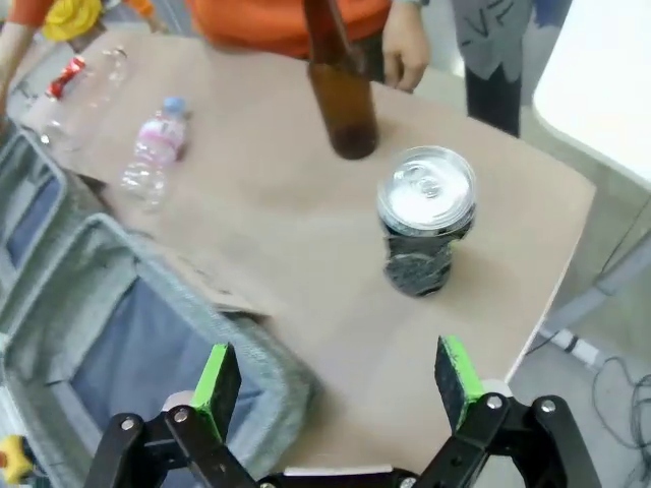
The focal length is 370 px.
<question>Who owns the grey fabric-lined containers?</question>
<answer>Can't tell from the photo</answer>
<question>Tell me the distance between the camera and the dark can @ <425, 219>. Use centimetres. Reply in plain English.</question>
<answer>Its depth is about 19.5 cm.</answer>
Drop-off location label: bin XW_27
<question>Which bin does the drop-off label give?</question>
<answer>The label gives bin XW_27.</answer>
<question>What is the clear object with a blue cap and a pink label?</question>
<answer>A plastic bottle</answer>
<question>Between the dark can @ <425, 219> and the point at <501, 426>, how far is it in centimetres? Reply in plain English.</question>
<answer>That's roughly 12.8 cm.</answer>
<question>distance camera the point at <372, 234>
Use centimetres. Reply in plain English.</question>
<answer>Depth: 33.8 cm.</answer>
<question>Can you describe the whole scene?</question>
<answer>A gripper with green-edged fingers faces a tan table holding clear plastic bottles, a brown bottle and a can with a silver top. Grey fabric-lined containers sit at the left, and people stand at the far side of the table. Part of a white surface and some cables on the floor are visible at the right.</answer>
